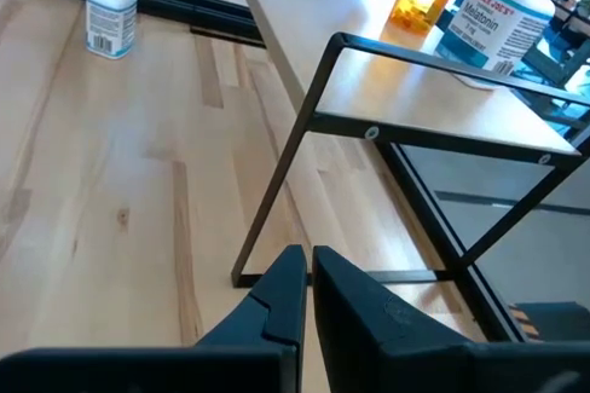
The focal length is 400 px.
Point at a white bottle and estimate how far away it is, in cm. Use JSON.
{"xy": [105, 32], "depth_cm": 40.3}
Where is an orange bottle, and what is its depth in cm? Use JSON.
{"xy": [417, 15], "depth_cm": 32.9}
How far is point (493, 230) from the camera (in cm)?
30.5
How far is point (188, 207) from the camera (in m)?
0.309
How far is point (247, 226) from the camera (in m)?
0.315
